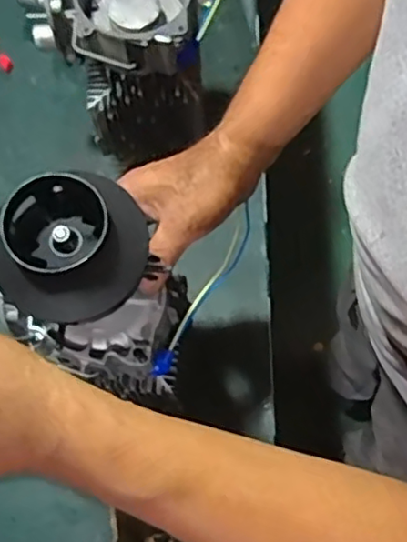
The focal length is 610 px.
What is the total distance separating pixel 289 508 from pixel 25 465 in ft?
0.38

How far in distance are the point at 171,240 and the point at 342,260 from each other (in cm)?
105.4

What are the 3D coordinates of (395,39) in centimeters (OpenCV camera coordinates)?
(9.2, -10.5, 32.2)

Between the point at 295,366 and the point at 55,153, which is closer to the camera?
the point at 55,153

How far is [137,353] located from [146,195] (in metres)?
0.12

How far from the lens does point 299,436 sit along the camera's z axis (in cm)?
136.7

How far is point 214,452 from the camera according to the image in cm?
26.5

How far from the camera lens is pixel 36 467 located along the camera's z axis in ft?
0.82

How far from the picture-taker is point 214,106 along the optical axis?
0.86 metres

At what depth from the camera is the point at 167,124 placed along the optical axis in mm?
740

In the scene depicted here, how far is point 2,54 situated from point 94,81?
9.90 inches

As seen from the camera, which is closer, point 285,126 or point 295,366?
point 285,126

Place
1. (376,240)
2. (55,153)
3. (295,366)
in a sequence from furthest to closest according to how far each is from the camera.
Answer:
(295,366)
(55,153)
(376,240)

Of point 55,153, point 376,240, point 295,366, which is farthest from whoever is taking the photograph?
point 295,366

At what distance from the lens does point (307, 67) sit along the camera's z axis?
47.1 cm

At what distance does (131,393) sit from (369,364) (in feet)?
2.08

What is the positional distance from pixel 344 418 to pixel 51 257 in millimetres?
1103

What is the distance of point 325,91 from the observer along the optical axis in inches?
19.24

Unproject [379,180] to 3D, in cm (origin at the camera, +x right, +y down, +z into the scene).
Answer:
(9.8, -4.7, 35.6)

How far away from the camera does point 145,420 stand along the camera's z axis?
262 millimetres

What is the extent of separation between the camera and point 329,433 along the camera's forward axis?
136.1 centimetres

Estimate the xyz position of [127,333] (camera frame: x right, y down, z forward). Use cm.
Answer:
(-6.1, 5.3, 49.9)
